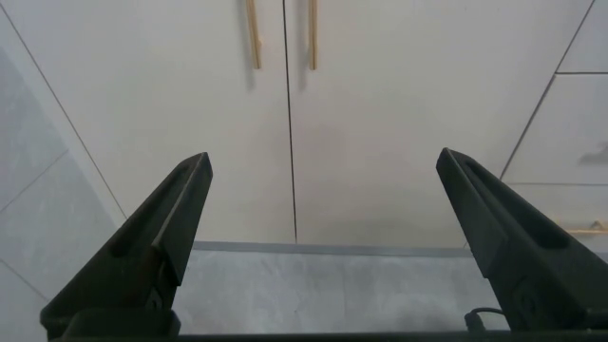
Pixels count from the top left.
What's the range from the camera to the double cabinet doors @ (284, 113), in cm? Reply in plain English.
The double cabinet doors @ (284, 113) is at a depth of 49.9cm.

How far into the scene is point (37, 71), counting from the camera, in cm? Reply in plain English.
Seen from the camera, point (37, 71) lies at a depth of 45.2cm.

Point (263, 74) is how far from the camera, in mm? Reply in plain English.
Relative to the camera, point (263, 74) sits at a depth of 456mm.

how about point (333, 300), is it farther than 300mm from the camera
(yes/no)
yes

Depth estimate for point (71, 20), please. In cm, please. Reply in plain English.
Point (71, 20) sits 40.6cm from the camera.

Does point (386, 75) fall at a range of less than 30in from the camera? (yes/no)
yes

